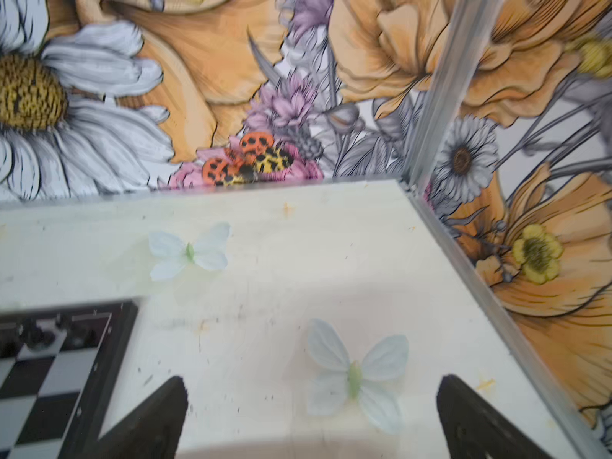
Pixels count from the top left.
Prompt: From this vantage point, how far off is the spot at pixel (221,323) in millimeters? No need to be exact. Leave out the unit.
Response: 270

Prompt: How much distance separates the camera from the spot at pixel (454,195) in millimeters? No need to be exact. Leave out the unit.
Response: 422

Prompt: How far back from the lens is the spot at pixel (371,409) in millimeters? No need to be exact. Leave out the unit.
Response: 219

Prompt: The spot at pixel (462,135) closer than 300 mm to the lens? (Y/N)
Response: N.

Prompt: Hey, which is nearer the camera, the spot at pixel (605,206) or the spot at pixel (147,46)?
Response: spot at pixel (605,206)

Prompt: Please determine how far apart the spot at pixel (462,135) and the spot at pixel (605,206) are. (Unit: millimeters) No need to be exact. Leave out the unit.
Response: 203

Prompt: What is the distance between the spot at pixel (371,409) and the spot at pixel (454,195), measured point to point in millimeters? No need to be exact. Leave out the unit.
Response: 343

